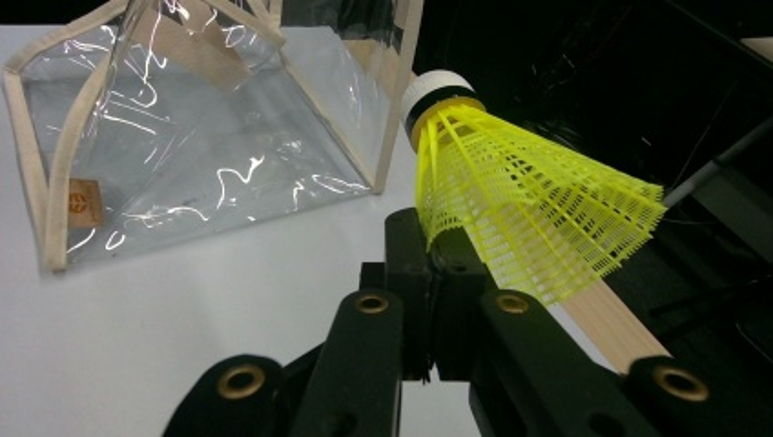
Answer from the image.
Operator: Estimate the actual length of the small brown label @ (86, 203). Round it.
Robot: 3 cm
Operator: what is distance of the small brown label @ (86, 203) to the camera
Round it.
Robot: 25 cm
